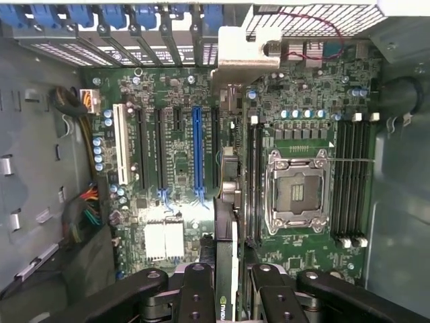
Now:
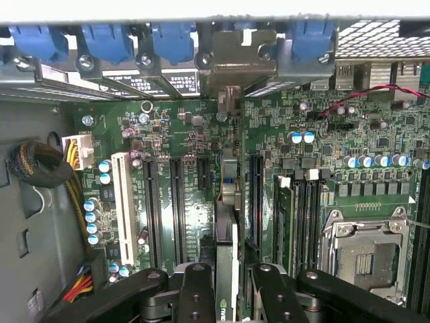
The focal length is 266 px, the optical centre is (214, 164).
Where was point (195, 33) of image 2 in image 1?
[158, 13]
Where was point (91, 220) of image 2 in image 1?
[98, 152]
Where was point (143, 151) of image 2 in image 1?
[135, 104]
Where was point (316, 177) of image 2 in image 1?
[256, 122]
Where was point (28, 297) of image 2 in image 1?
[58, 190]
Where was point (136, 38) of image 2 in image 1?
[128, 15]
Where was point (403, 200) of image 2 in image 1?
[325, 144]
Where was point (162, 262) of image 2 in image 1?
[148, 188]
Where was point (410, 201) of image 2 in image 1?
[330, 145]
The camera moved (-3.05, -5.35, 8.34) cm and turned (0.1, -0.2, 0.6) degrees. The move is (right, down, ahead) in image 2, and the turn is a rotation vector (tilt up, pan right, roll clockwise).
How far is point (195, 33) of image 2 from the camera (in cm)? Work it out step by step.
Same point in image 1: (158, 13)
Lens distortion: small
Corrected for the turn = (158, 13) rotated by (-0.1, 0.2, -0.6) degrees = (157, 14)
Disparity in x = 157 - 195 = -38 px
Pixels from centre = 157 - 214 = -57 px
Depth = (focal length * move right - pixels from centre * move ahead) / disparity = (266 * (-3.05) - (-57) * 8.34) / (-38) = (-811.3 - (-475.38)) / (-38) = -335.92 / (-38) = 8.8 cm
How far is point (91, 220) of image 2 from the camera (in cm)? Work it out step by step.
Same point in image 1: (98, 152)
Lens distortion: small
Corrected for the turn = (98, 152) rotated by (-0.1, 0.2, -0.6) degrees = (99, 154)
Disparity in y = 154 - 220 = -66 px
Pixels from centre = 154 - 164 = -10 px
Depth = (focal length * move down - pixels from centre * move ahead) / disparity = (266 * (-5.35) - (-10) * 8.34) / (-66) = (-1423.1 - (-83.4)) / (-66) = -1339.7 / (-66) = 20.3 cm
